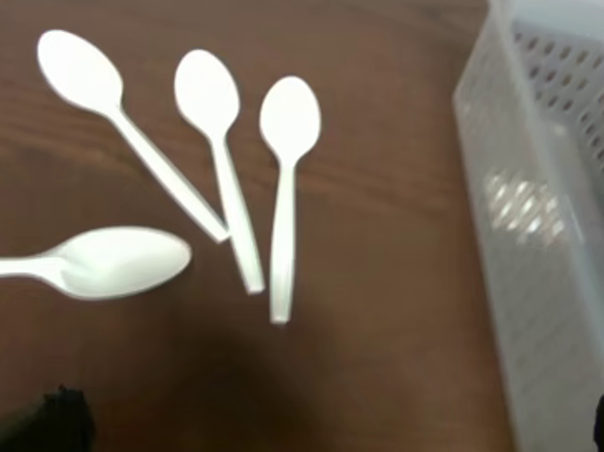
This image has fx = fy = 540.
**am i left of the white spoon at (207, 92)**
Nope.

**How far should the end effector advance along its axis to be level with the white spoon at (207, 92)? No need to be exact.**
Approximately 262 mm.

